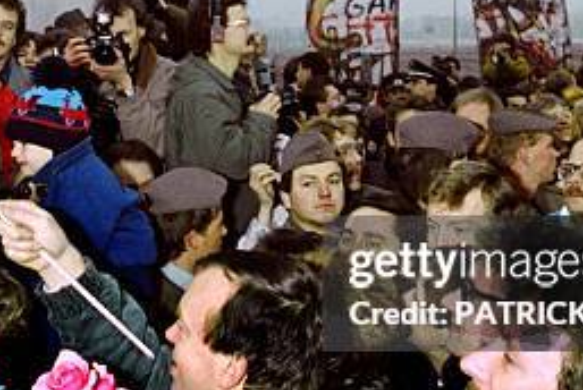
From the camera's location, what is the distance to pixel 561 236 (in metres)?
3.48

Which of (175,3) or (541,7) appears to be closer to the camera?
(175,3)

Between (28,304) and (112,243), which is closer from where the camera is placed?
(28,304)

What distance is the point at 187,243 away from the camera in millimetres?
4781

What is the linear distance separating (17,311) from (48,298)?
0.27 ft

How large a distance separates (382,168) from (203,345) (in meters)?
4.36

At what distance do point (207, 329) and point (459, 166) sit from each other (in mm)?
1926

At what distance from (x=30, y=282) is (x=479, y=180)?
1.51 m

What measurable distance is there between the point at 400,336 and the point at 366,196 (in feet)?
4.44

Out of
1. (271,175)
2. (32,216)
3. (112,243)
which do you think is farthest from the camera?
(271,175)

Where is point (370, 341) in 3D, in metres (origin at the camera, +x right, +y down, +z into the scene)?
(0.20, 0.37, 3.25)

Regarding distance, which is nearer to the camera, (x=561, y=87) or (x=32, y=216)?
(x=32, y=216)

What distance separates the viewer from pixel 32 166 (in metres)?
4.17

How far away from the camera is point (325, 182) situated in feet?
16.9

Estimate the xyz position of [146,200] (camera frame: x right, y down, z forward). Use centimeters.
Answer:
(-56, 2, 485)

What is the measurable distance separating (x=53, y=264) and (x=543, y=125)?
3239mm

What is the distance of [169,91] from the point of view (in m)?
6.29

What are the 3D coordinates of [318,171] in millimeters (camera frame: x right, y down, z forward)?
(109, -97, 5169)

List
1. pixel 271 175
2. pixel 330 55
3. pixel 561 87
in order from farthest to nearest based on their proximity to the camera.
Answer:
1. pixel 330 55
2. pixel 561 87
3. pixel 271 175

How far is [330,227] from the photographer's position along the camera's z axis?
16.8ft

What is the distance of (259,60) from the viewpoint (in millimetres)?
10326

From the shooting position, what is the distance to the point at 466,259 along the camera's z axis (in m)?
3.68

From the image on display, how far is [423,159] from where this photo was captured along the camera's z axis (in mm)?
5774
